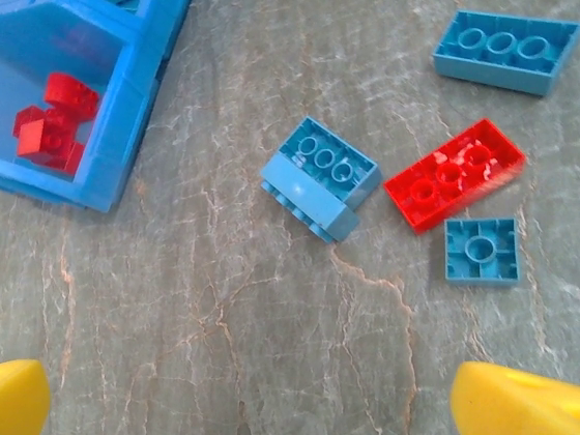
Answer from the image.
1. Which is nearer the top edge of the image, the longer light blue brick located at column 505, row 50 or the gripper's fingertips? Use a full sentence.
The longer light blue brick located at column 505, row 50 is closer to the top edge than the gripper's fingertips.
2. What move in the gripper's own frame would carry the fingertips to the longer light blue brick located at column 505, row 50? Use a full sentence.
It's 0.140 metres to the right, 0.064 metres up and 0.174 metres forward.
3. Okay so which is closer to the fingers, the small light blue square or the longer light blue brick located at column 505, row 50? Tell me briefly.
That's the small light blue square.
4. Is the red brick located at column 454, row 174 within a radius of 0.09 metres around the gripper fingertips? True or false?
False.
